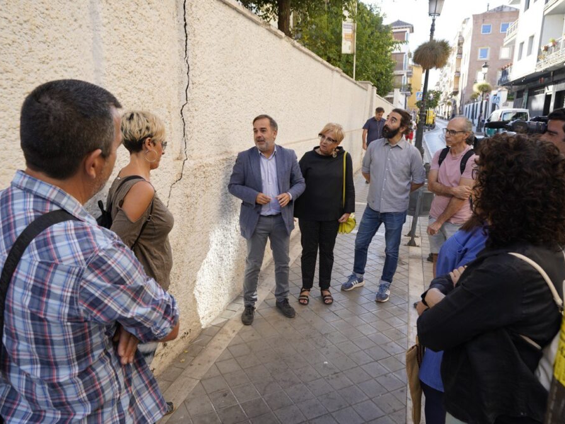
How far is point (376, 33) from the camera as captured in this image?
1938 centimetres

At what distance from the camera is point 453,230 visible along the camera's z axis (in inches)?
166

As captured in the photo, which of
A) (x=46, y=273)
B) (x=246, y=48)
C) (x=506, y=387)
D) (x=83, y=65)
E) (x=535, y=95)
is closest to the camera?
(x=46, y=273)

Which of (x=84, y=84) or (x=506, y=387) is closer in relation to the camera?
(x=84, y=84)

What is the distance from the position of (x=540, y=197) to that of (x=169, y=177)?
2289mm

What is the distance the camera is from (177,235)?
3.12 metres

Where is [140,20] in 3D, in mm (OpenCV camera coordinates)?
(-896, -1209, 2508)

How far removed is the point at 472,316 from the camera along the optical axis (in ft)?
4.56

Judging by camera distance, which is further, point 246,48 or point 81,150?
point 246,48

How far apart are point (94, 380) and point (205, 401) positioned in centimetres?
179

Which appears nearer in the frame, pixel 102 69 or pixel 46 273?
pixel 46 273

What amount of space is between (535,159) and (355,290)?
3.38m

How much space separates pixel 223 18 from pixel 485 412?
11.4 feet

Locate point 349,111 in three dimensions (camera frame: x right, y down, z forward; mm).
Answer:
(1900, -2834, 11424)

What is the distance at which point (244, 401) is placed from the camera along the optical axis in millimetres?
2804

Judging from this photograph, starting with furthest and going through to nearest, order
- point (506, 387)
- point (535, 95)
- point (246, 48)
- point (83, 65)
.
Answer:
point (535, 95) → point (246, 48) → point (83, 65) → point (506, 387)

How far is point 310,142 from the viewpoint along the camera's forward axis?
23.0 feet

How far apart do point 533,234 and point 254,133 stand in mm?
2651

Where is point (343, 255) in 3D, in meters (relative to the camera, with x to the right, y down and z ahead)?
(0.87, 0.62, 5.79)

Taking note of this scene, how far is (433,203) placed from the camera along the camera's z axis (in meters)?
4.43

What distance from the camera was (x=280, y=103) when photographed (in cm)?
540

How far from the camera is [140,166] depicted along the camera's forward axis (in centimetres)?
210

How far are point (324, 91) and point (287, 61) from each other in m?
2.66
